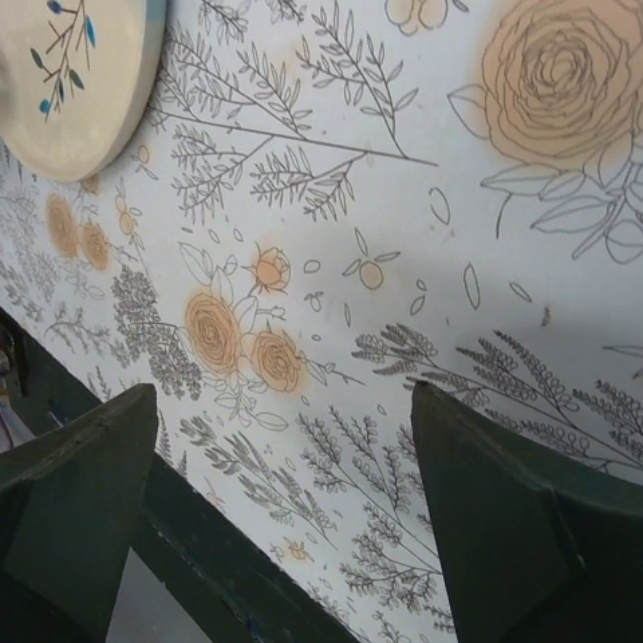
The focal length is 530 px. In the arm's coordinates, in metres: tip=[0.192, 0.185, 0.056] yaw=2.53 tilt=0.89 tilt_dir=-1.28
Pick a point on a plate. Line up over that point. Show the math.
Plate: at (63, 67)
Spot straight below the gripper: (377, 349)
Offset right in the image ≈ -0.180 m
Offset up in the image ≈ 0.098 m
Image right, in the arm's axes = (cos(yaw), sin(yaw)) = (cos(2.53), sin(2.53)) = (-0.819, 0.574)
Image up, in the arm's axes = (-sin(yaw), cos(yaw)) = (-0.574, -0.819)
Move = offset right × image right + offset up × image up = -0.180 × (-0.819, 0.574) + 0.098 × (-0.574, -0.819) = (0.091, -0.184) m
New position = tip + move = (0.192, 0.185) + (0.091, -0.184) = (0.283, 0.001) m
Distance to move = √(0.091² + (-0.184)²) = 0.205 m
Lined up already (within 0.02 m)? 0.205 ≥ 0.02, so no
